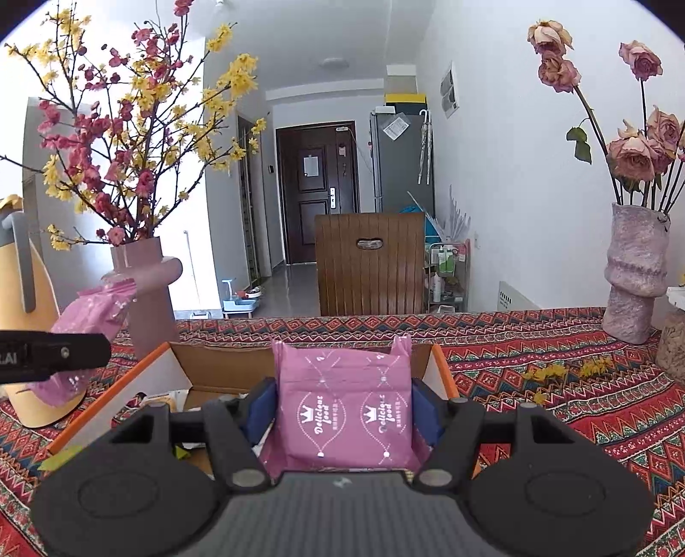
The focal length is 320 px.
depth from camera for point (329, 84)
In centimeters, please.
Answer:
approx. 357 cm
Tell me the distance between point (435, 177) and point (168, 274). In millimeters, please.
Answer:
approx. 2715 mm
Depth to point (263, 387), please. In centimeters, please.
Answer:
approx. 12 cm
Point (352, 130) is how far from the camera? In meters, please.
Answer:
approx. 4.10 m
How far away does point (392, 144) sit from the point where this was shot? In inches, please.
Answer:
approx. 104 in
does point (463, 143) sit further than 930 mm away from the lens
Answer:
yes
